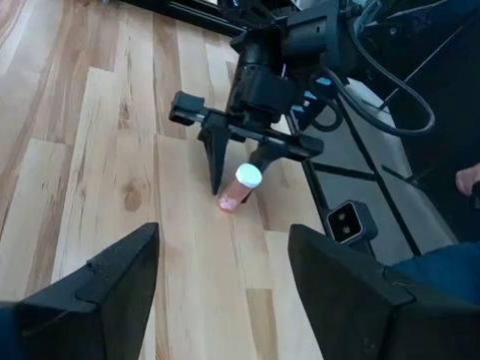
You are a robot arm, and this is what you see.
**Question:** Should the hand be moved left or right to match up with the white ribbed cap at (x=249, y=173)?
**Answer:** right

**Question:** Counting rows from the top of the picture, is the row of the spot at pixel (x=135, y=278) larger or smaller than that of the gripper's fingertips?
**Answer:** larger

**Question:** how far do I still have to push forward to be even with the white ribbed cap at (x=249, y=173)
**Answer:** 23 centimeters

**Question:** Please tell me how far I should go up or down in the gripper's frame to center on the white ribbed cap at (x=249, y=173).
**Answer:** 5 centimeters down

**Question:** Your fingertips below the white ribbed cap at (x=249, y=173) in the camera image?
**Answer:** yes

